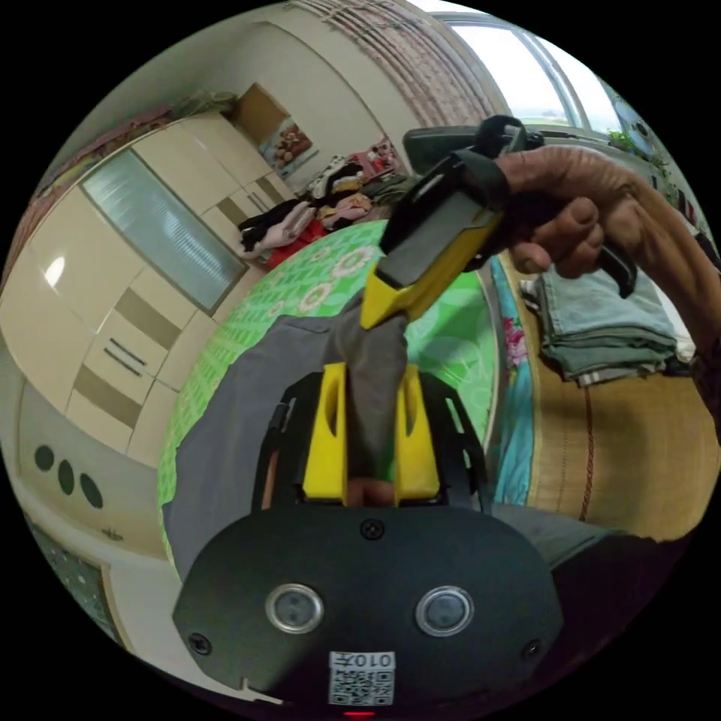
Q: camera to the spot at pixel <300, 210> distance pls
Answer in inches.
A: It's about 47.9 inches away.
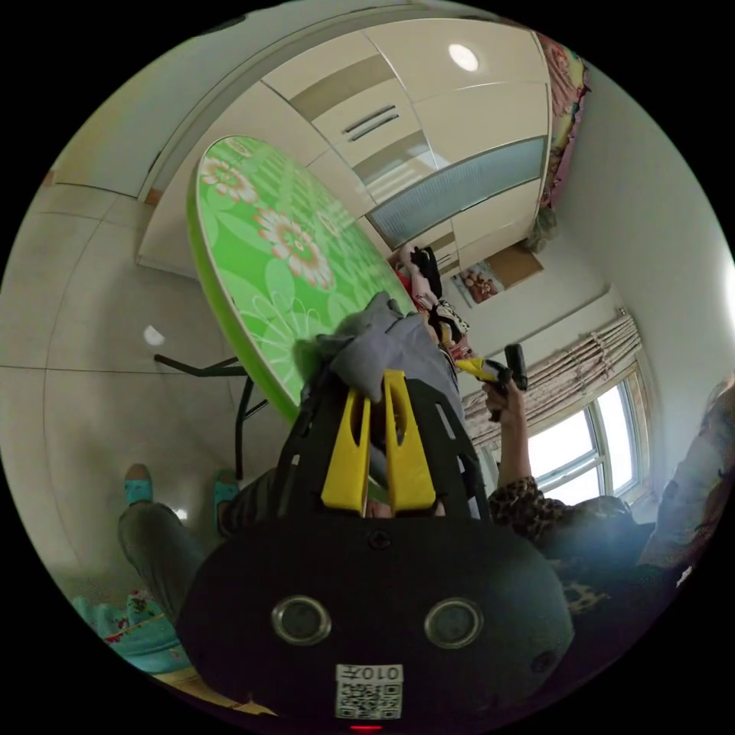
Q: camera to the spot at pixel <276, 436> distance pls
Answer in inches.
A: It's about 45.9 inches away.
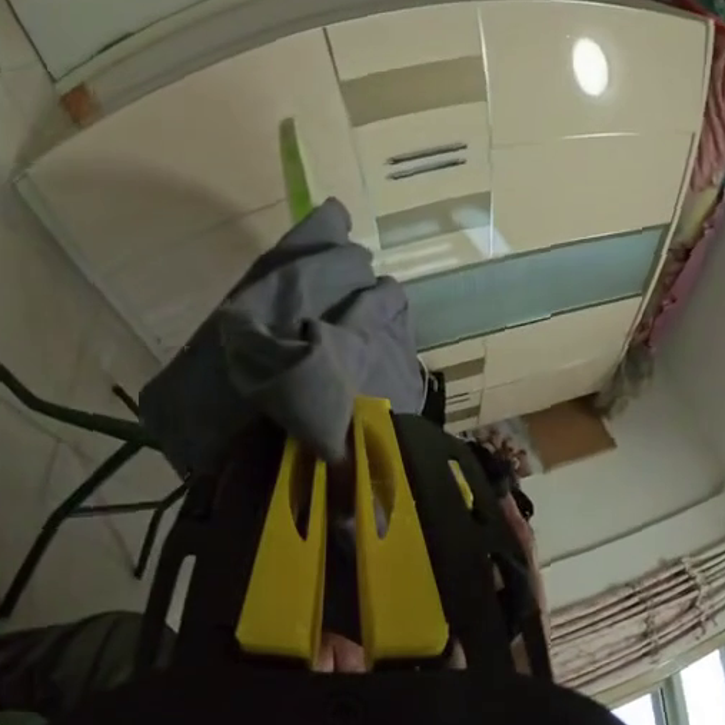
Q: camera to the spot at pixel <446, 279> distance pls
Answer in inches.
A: It's about 67.2 inches away.
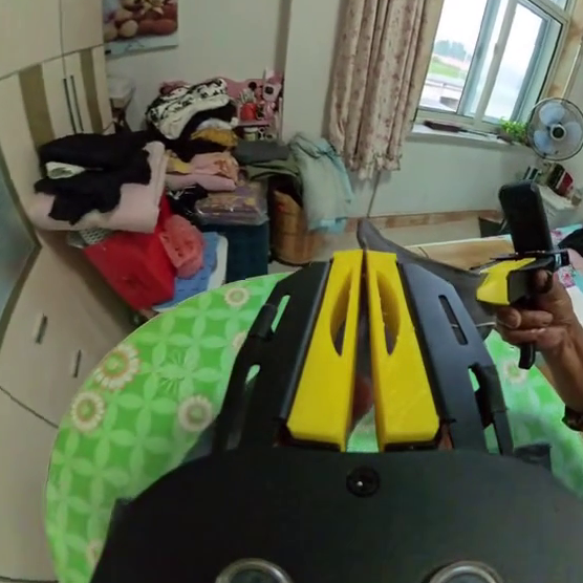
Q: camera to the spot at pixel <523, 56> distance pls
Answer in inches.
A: It's about 67.6 inches away.
